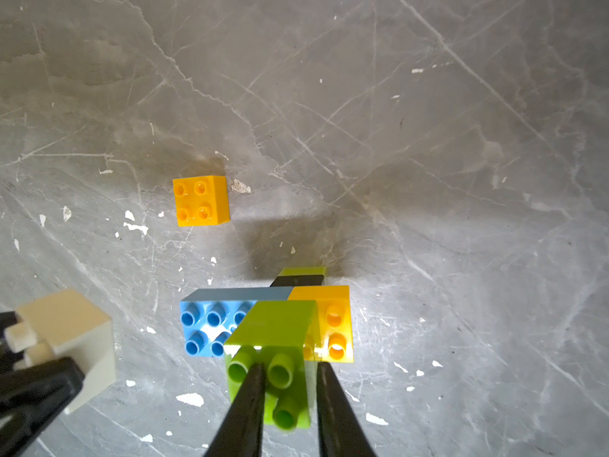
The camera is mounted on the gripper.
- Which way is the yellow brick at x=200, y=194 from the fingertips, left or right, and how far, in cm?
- Close to 6.0 cm to the left.
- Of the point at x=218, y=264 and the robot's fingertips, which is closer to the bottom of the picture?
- The robot's fingertips are closer to the bottom edge than the point at x=218, y=264.
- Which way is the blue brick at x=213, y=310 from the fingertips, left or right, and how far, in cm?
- Close to 4.2 cm to the left.
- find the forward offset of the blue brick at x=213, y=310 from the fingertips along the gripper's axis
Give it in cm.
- The blue brick at x=213, y=310: 4.4 cm.
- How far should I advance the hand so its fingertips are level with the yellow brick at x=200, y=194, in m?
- 0.101 m or so.
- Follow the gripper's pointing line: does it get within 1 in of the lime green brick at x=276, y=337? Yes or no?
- yes
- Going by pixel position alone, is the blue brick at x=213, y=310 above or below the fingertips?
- In the picture, the blue brick at x=213, y=310 is above the fingertips.
